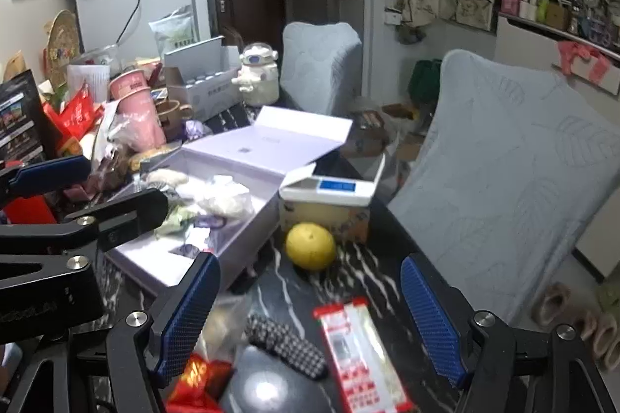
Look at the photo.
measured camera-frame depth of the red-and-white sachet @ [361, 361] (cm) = 24.8
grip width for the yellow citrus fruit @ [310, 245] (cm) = 6.1
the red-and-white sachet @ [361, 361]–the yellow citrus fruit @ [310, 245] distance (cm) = 13.7
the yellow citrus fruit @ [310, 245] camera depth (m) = 0.330
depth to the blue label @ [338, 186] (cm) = 37.6
